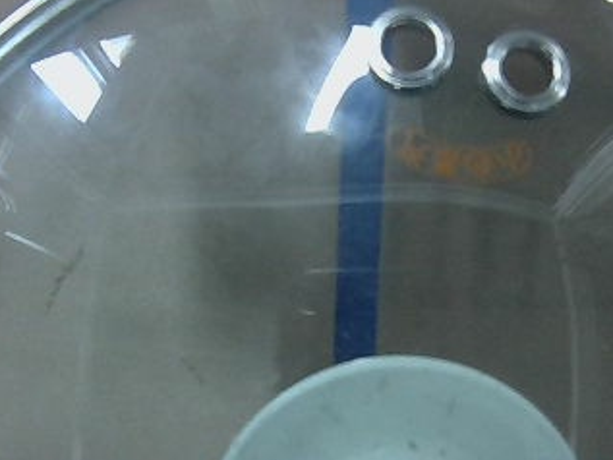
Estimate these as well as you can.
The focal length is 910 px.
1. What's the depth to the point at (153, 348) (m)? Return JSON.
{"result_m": 0.215}
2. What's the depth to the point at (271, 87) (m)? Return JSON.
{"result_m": 0.204}
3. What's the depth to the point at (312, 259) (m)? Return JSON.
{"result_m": 0.210}
